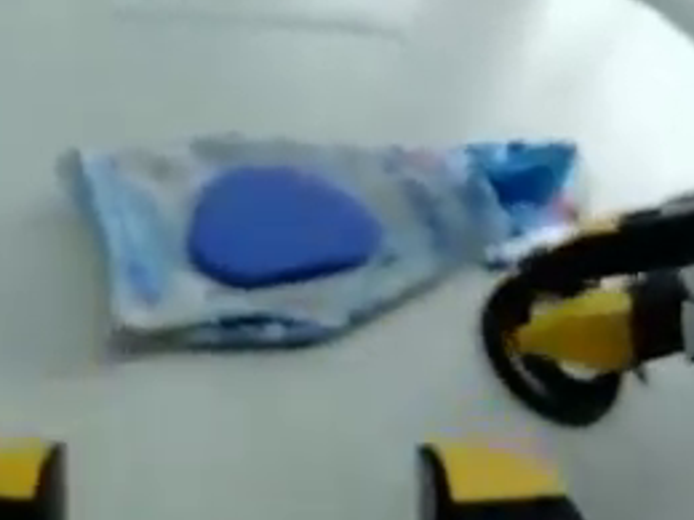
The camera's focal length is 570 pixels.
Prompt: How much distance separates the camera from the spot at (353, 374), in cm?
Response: approx. 26.0 centimetres

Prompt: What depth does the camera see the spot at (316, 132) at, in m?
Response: approx. 0.379 metres

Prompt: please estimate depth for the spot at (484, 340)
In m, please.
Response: approx. 0.306 metres

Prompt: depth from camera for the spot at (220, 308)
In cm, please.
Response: approx. 24.2 centimetres

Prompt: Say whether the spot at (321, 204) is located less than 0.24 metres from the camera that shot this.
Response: no

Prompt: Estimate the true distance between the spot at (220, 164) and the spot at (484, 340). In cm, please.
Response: approx. 17.4 centimetres

